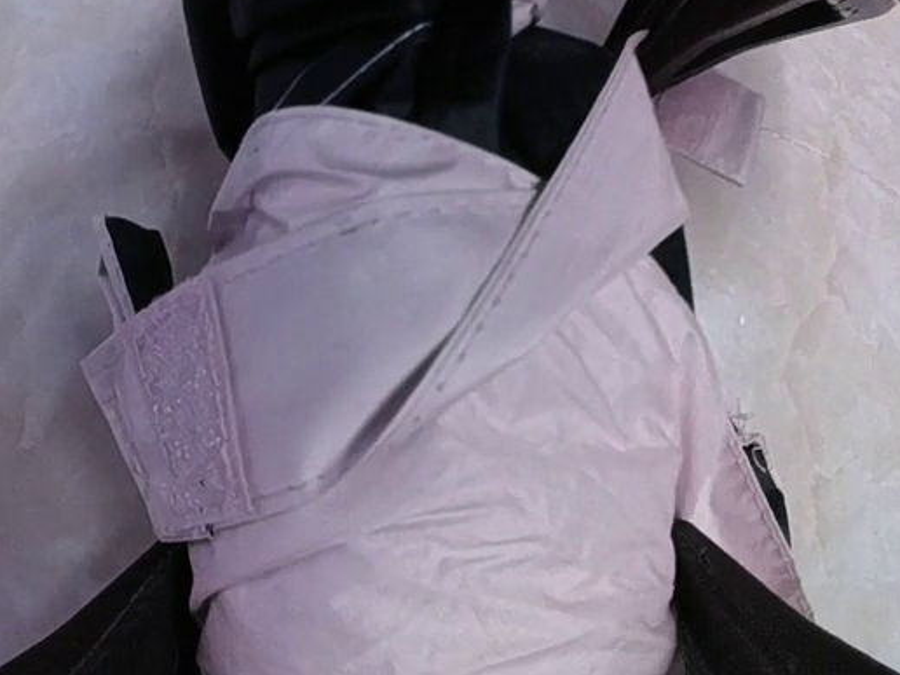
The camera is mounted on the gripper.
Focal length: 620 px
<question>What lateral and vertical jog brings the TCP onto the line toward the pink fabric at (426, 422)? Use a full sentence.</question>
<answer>Before approaching the pink fabric at (426, 422), the arm must first move 0.0 centimeters left and 4.2 centimeters up.</answer>
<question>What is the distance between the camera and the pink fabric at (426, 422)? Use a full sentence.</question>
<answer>The pink fabric at (426, 422) is at a depth of 6.6 centimeters.</answer>
